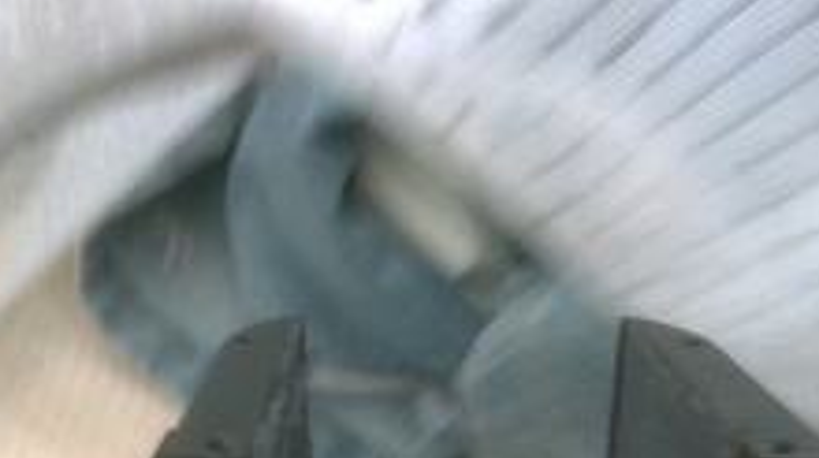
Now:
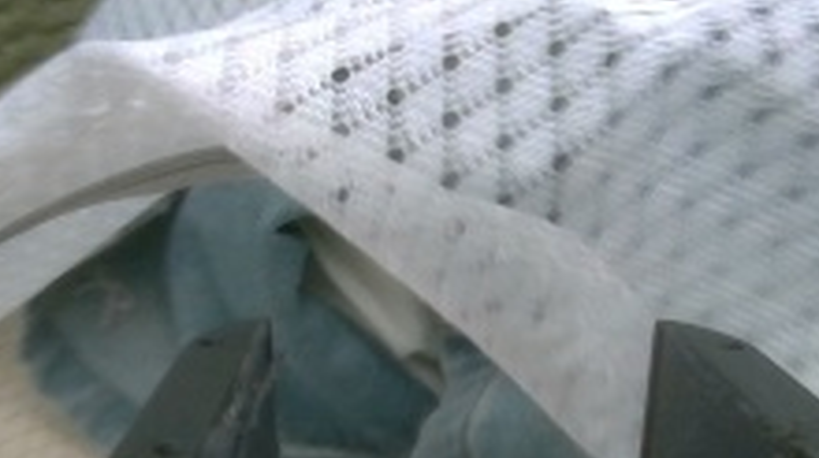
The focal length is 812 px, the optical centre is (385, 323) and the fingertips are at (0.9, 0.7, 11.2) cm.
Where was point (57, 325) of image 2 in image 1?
[119, 261]
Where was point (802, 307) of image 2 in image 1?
out of view
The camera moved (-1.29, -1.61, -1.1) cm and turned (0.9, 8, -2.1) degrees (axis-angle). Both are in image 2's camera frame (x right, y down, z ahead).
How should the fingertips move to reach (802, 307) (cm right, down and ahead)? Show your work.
Same point in image 1: out of view, so can't triangulate
Estimated depth ~ 10.2 cm
Right of the camera = (x - centre x) * depth / focal length = (802 - 385) * 10.2 / 812 = 5.2 cm
Down from the camera = (y - centre y) * depth / focal length = (307 - 323) * 10.2 / 812 = -0.2 cm
Offset = (right, down, depth) - fingertips = (5.2, -0.2, 10.2) - (0.9, 0.7, 11.2) = (4.3, -0.9, -1.0) cm
If I closed now, would that point be between the fingertips? maybe
